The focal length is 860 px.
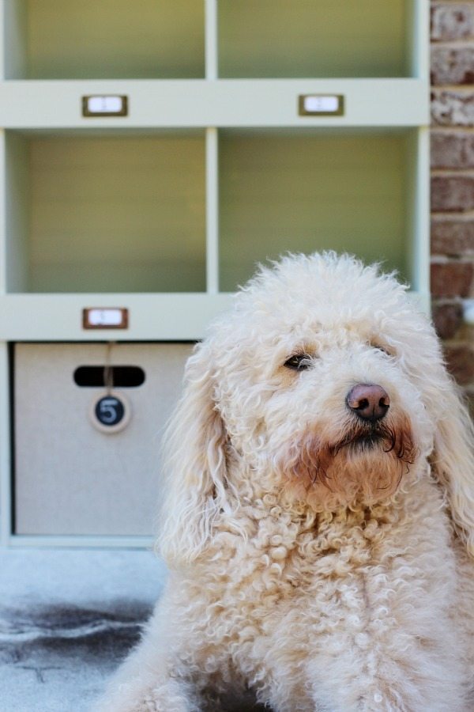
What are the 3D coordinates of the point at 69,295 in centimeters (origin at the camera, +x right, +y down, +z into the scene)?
(-37, -13, 190)

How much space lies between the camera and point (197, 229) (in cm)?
233

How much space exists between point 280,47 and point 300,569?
1586 mm

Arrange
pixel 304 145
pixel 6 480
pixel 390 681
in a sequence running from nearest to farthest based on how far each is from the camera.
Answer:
pixel 390 681
pixel 6 480
pixel 304 145

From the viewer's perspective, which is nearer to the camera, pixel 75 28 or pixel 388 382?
pixel 388 382

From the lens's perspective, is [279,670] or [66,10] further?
[66,10]

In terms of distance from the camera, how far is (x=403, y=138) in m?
2.16

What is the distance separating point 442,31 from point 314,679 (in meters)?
1.75

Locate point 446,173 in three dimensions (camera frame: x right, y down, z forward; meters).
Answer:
(0.54, -0.47, 2.24)

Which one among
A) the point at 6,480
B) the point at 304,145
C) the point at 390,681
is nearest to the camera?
the point at 390,681

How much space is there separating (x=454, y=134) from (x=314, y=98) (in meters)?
0.54

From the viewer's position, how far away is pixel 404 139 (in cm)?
217

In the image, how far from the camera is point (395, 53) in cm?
224

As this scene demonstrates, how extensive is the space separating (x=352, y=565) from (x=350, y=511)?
7 cm

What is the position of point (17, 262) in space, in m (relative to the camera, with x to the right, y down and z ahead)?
(-0.53, -0.23, 2.09)

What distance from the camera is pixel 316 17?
2283mm

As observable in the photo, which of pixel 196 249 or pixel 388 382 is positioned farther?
pixel 196 249

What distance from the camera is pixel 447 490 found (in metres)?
1.25

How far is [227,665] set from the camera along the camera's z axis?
1204mm

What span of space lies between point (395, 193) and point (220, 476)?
1.29 m

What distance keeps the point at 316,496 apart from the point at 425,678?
26 cm

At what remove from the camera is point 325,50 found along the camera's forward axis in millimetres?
2283

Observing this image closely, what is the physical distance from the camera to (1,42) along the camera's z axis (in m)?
1.93
